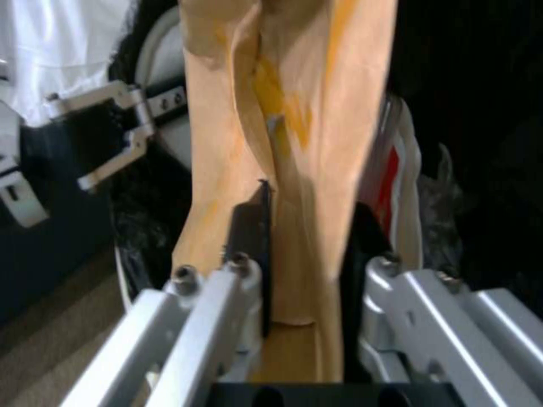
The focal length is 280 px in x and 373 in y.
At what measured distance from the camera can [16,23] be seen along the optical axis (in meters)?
0.32

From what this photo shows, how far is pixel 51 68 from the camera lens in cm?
33.9

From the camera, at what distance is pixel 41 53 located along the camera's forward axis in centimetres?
33.2

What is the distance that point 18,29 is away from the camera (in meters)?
0.32

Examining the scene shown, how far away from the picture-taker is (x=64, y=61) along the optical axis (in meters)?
0.34

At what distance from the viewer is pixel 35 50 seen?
33.1cm

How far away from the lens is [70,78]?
0.35 metres
